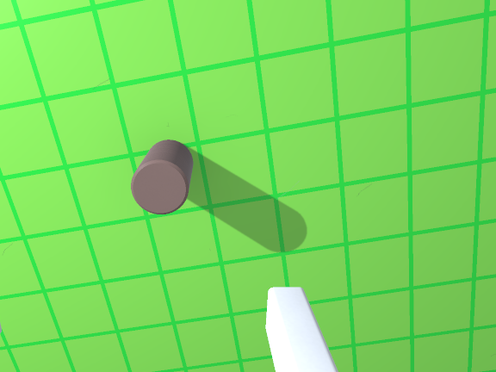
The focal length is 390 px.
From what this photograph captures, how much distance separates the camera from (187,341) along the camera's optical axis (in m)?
0.268

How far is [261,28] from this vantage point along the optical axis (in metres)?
0.209

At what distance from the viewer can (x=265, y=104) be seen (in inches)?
8.73

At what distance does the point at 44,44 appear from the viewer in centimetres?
20.1

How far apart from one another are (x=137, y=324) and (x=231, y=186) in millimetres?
118

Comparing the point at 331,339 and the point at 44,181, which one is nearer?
the point at 44,181

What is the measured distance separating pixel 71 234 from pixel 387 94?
0.669ft

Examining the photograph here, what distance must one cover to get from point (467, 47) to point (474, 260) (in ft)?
0.430

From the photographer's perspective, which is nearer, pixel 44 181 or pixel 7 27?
pixel 7 27

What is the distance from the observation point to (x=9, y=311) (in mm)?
249

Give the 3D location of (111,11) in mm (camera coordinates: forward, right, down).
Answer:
(199, -71, -91)

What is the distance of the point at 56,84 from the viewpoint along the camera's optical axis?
0.208m

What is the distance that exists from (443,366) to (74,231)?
0.890ft

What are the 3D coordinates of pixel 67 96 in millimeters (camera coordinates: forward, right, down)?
(210, -100, -50)

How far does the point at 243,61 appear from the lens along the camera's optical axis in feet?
0.700

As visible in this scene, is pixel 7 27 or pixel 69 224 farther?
pixel 69 224

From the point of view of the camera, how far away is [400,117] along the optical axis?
0.758 feet
